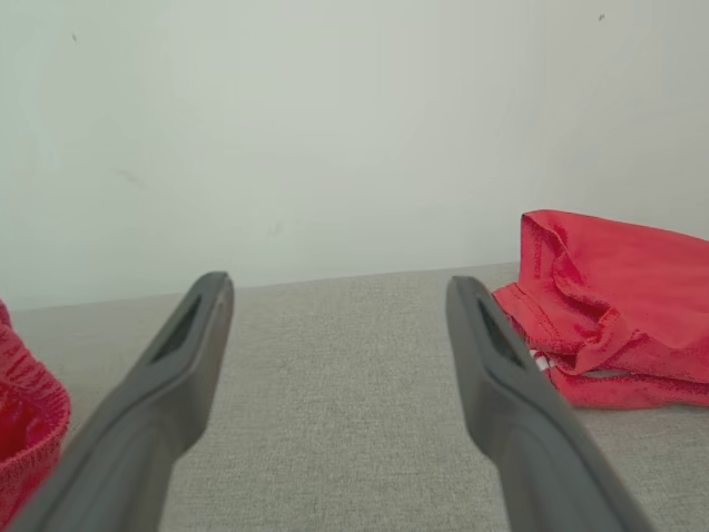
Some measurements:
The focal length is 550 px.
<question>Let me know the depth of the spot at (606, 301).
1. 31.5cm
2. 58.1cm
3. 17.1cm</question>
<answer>1</answer>
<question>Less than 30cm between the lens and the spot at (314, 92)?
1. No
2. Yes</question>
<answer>1</answer>
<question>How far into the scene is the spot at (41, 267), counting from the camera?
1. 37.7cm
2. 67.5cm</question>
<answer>2</answer>
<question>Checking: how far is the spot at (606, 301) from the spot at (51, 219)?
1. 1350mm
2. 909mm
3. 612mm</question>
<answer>3</answer>
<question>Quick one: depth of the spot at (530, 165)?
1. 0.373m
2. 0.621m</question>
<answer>2</answer>
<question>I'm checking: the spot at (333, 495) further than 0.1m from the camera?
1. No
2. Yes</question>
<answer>2</answer>
